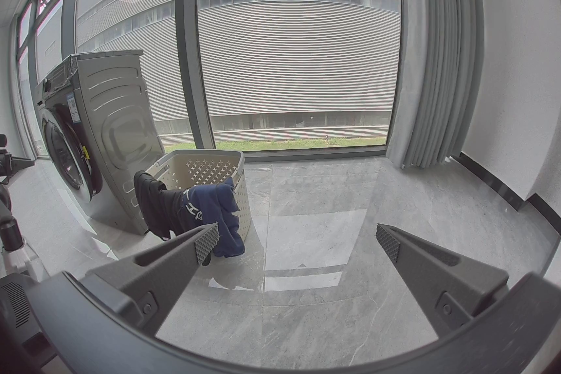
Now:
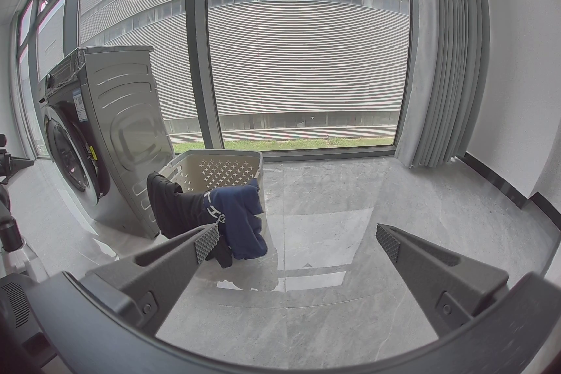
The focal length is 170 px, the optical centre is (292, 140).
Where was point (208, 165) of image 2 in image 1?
[194, 164]
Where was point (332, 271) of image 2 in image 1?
[312, 273]
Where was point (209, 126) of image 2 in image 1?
[199, 127]
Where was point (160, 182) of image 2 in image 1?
[145, 180]
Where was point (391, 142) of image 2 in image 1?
[384, 142]
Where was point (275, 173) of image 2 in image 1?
[264, 173]
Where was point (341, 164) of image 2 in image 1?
[330, 165]
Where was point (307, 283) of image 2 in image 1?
[285, 283]
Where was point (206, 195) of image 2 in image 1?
[185, 192]
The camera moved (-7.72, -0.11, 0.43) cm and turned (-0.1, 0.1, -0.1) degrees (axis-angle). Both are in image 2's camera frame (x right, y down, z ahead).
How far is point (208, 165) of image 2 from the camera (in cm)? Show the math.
Same point in image 1: (194, 164)
Lens distortion: too large to triangulate
Estimated depth: about 71.0 cm
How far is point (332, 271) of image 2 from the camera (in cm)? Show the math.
Same point in image 1: (312, 273)
Lens distortion: too large to triangulate
Estimated depth: about 53.0 cm
